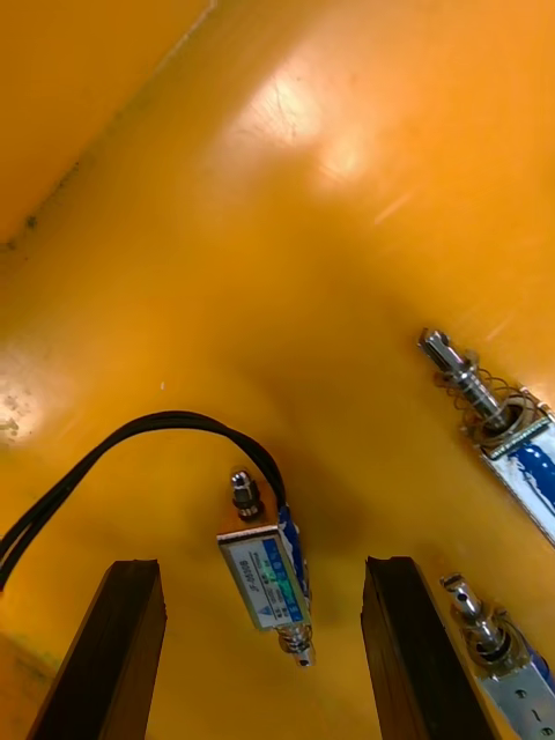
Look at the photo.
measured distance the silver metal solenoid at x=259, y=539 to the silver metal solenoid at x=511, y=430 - 53 mm
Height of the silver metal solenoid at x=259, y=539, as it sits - 16 mm
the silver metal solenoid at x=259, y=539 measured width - 15 mm
